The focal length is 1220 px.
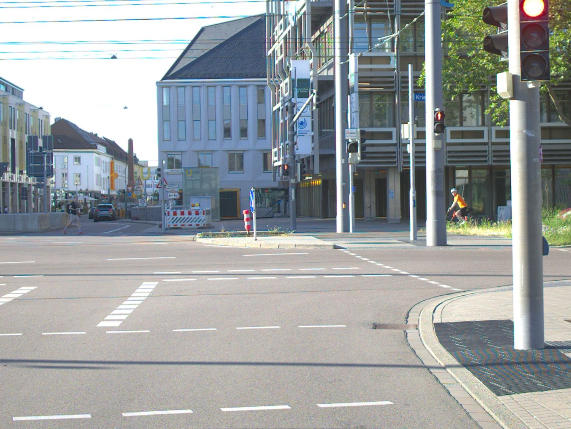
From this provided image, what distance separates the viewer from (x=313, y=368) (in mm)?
10516

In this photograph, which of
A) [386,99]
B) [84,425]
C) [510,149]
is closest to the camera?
[84,425]

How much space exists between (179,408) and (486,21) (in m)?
50.6

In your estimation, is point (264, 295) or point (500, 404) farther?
point (264, 295)

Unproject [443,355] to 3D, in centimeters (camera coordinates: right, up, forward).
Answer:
(146, -130, 1135)

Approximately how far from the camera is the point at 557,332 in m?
12.9

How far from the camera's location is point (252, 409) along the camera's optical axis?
28.2 ft

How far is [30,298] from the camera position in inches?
690

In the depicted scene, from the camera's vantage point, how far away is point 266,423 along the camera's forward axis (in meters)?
7.98

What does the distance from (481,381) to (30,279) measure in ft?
41.8

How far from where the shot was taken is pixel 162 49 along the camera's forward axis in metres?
36.9

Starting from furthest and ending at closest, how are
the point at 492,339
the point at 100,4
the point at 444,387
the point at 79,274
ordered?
1. the point at 100,4
2. the point at 79,274
3. the point at 492,339
4. the point at 444,387

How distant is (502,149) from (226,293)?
49.9 metres

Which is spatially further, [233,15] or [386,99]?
[386,99]

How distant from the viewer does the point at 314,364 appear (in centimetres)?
1077

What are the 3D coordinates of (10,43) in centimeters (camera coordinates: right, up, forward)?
(-760, 470, 3380)

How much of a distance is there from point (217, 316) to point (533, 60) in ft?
182

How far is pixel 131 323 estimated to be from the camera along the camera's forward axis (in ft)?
45.9

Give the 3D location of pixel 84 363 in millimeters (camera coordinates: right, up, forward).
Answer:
(-1786, -1306, 10843)

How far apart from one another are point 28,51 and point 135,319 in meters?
23.5

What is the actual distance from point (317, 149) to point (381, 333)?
54093 mm

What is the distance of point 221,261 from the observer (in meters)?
25.0

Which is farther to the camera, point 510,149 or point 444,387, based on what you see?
point 510,149
